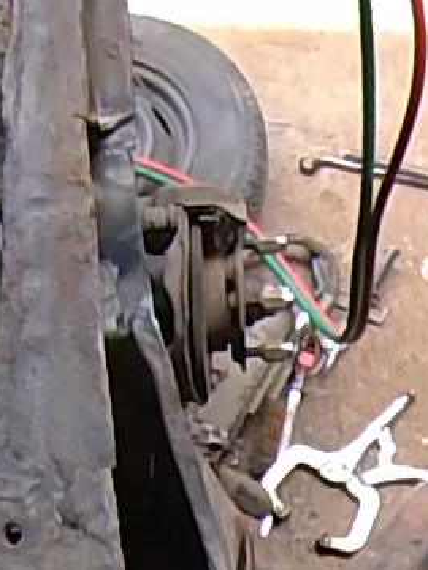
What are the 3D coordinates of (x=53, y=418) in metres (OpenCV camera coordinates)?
(-0.051, 0.043, 0.300)

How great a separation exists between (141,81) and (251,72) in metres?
0.241

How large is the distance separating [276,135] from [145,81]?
0.830 feet

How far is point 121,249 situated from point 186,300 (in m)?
0.479

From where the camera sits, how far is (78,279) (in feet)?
1.058

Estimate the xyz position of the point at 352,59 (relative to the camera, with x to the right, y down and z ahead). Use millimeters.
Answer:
(252, -410, 1674)

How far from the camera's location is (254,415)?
4.389 ft

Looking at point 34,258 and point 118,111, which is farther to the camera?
point 118,111

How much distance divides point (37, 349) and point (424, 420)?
111.7 centimetres

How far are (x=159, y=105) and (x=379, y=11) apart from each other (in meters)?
0.518

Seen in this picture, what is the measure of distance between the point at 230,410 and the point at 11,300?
0.977 meters

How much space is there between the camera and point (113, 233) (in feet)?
1.250

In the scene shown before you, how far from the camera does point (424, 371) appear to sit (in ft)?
4.564

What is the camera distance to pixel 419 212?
1.516m

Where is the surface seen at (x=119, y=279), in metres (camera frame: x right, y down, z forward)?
(-0.038, -0.002, 0.380)

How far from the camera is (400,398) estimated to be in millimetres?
1352

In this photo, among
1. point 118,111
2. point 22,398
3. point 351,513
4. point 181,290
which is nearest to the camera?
point 22,398

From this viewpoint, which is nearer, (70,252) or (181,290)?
(70,252)

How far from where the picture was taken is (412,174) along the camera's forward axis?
1.533m

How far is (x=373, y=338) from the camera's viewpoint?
1.418 metres

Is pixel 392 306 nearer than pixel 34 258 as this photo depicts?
No

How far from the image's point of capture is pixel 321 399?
138.0 cm

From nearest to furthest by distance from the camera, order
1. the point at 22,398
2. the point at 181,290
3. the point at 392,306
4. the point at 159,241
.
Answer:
the point at 22,398, the point at 181,290, the point at 159,241, the point at 392,306
